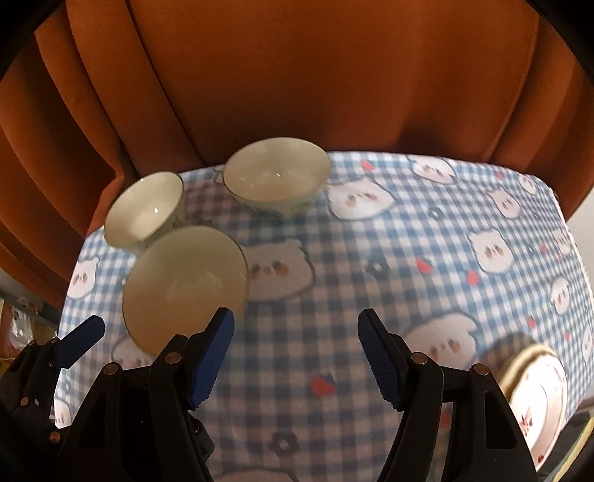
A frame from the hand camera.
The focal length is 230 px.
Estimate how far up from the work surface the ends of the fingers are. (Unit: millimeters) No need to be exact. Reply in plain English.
To bring its tips level with the work surface, the hand must descend 101 millimetres.
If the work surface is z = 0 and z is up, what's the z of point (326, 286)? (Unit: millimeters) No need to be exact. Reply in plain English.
Point (326, 286) is 0 millimetres above the work surface.
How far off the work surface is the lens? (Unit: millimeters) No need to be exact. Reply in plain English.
The lens's height over the work surface is 230 millimetres.
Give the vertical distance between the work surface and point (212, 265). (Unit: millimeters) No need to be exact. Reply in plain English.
Measured up from the work surface, point (212, 265) is at 49 millimetres.
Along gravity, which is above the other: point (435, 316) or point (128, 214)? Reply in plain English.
Of point (435, 316) and point (128, 214), point (128, 214) is higher.
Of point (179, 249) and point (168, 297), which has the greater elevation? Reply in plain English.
Of point (179, 249) and point (168, 297), point (179, 249) is higher.
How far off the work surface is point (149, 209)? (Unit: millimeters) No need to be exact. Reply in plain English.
Measured up from the work surface, point (149, 209) is at 37 millimetres.
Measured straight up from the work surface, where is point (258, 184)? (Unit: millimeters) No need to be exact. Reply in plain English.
Measured up from the work surface, point (258, 184) is at 35 millimetres.
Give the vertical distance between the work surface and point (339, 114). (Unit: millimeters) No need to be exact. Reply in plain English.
Measured up from the work surface, point (339, 114) is at 79 millimetres.
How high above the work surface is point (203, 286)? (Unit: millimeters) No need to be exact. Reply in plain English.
Point (203, 286) is 31 millimetres above the work surface.
